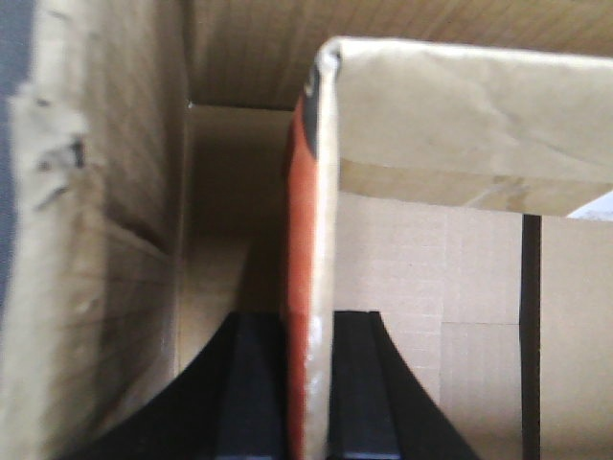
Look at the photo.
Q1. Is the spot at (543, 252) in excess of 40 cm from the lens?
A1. no

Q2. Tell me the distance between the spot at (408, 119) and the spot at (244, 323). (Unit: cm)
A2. 6.3

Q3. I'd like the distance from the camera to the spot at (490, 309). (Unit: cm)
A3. 27.1

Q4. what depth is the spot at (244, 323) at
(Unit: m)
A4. 0.095

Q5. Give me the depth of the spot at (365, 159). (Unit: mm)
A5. 159

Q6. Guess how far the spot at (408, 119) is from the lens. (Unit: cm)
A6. 11.7

